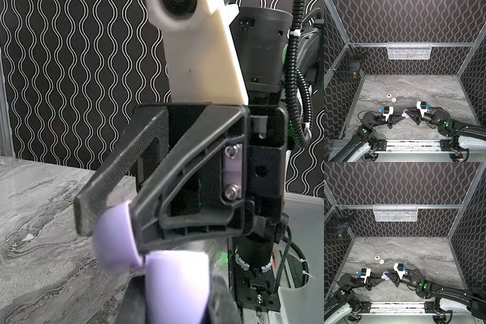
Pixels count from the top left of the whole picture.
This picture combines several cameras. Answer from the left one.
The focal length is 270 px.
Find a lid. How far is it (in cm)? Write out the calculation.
Position in the image: (114, 236)
Opposite edges: (106, 210), (121, 270)
Span in pixels = √((121 − 106)² + (270 − 210)²) = 62 px
Actual span ≈ 2.0 cm
Distance from the camera = focal length × actual span / span in pixels = 270 × 2.0 / 62 = 8.7 cm
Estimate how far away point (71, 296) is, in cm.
43.3
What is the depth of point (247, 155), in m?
0.16
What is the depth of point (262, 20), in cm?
20.3
